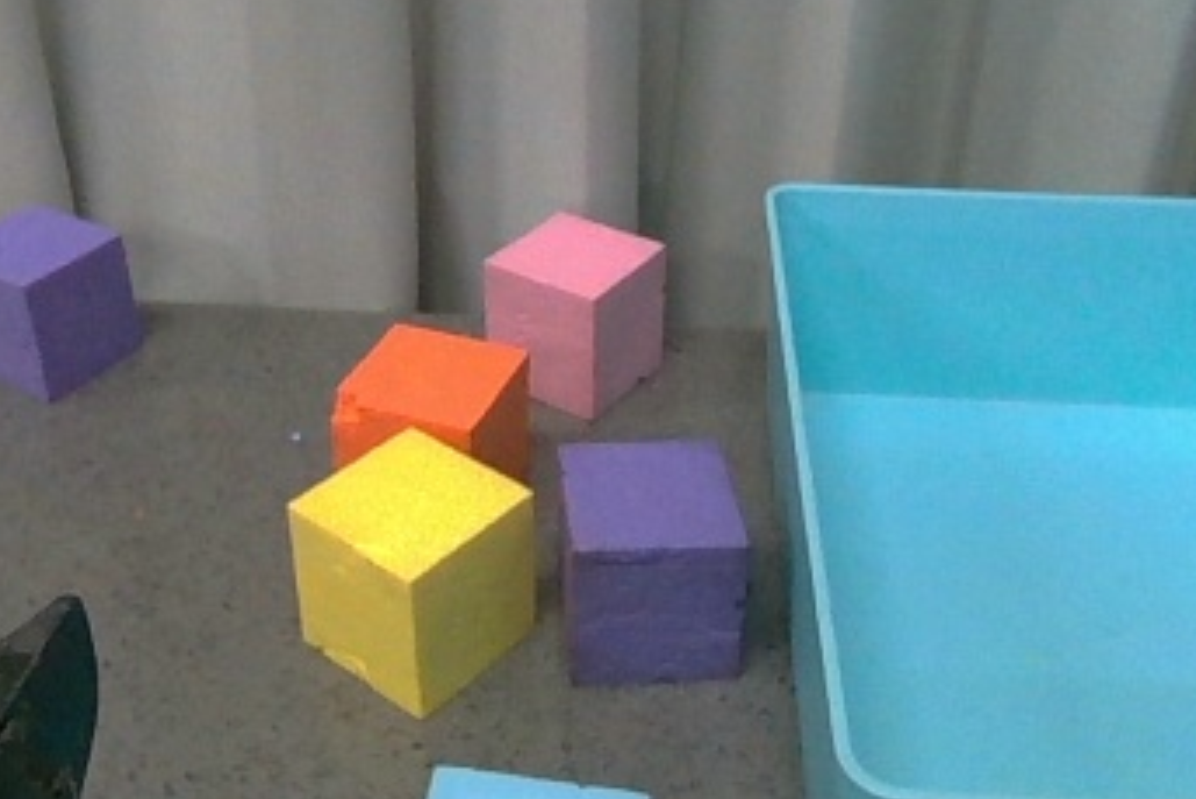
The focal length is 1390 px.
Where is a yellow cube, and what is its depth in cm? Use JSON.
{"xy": [409, 549], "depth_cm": 44.8}
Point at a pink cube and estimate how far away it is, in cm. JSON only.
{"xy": [573, 291], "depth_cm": 60.0}
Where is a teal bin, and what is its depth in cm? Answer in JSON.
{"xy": [1075, 427], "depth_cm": 61.5}
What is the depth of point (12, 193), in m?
0.683
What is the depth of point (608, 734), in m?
0.461
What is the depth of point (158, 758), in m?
0.453
